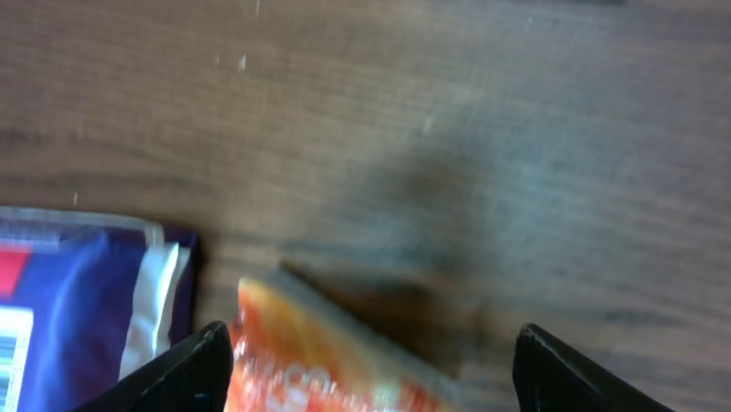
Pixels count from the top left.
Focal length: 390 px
Input: Please tell me the depth of the point at [524, 5] as seen from the camera.
[1] 22.6 cm [2] 38.9 cm [3] 13.1 cm
Output: 3
Input: Which one is closer up, the point at [21, 59] or the point at [500, 104]?
[1] the point at [21, 59] [2] the point at [500, 104]
Output: 2
Input: Using depth, how far is the point at [501, 289] from the point at [21, 59]?
[1] 22.1 cm [2] 127.6 cm [3] 71.1 cm [4] 39.6 cm
Output: 1
Input: So how far away from us is the point at [118, 330] in this picture?
[1] 7.1 cm [2] 11.1 cm
Output: 2
